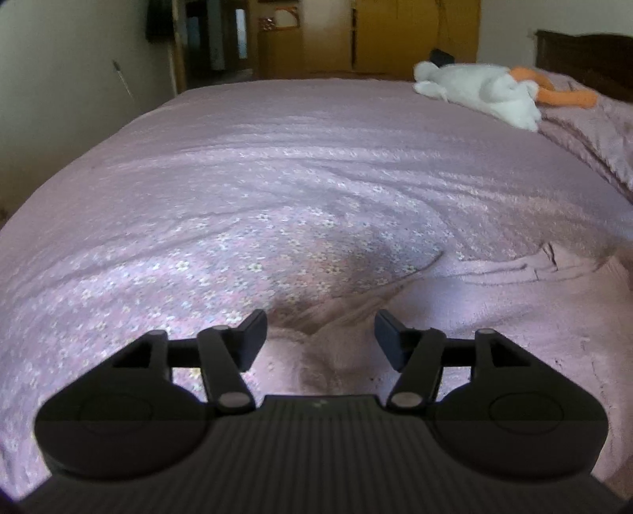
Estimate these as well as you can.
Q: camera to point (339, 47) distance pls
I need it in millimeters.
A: 2077
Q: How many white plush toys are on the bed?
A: There is one white plush toy on the bed.
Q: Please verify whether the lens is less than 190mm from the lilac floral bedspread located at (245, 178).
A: no
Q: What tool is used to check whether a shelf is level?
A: A spirit level
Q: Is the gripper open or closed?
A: The gripper is open, with a gap between its two fingers.
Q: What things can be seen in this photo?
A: A bed with a floral cover, a pale pink piece of clothing or cloth, a white and orange plush toy, a dark headboard, wooden cupboards and a black gripper are in view.
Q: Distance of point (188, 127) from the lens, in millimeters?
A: 608
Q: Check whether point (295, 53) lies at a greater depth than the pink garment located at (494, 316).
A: yes
